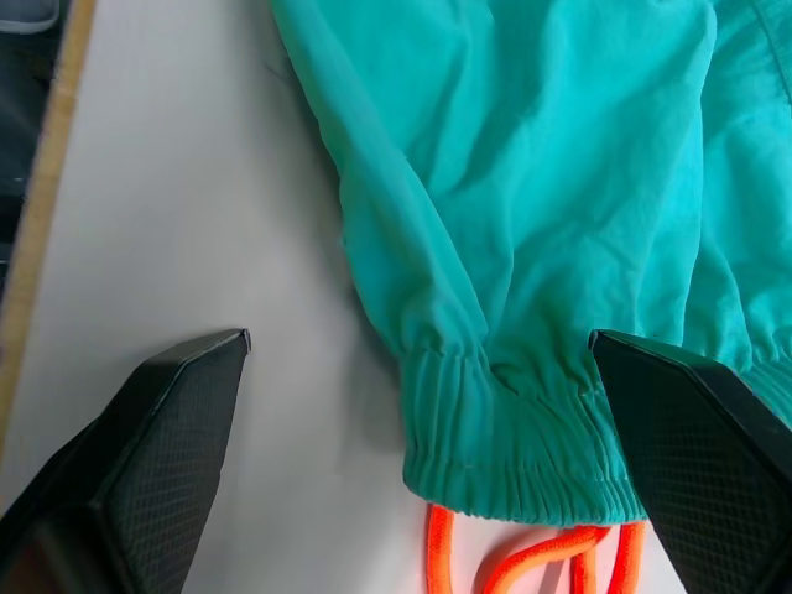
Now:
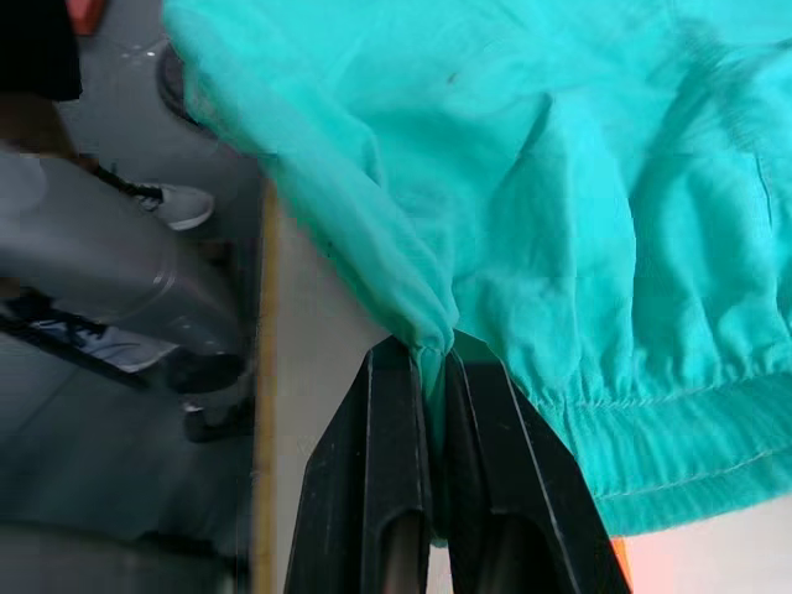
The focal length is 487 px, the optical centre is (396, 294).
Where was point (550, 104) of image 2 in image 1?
out of view
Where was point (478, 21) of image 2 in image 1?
out of view
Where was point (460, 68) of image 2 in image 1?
out of view
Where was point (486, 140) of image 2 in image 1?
out of view
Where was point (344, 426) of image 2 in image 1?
on the gripper
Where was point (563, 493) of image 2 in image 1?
on the gripper
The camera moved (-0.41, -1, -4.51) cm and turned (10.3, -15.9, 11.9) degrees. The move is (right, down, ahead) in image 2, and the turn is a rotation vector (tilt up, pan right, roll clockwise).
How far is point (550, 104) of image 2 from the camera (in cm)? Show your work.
Same point in image 1: out of view, so can't triangulate
Estimated depth: about 14.0 cm
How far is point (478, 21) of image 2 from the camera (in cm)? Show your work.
Same point in image 1: out of view, so can't triangulate
Estimated depth: about 15.7 cm
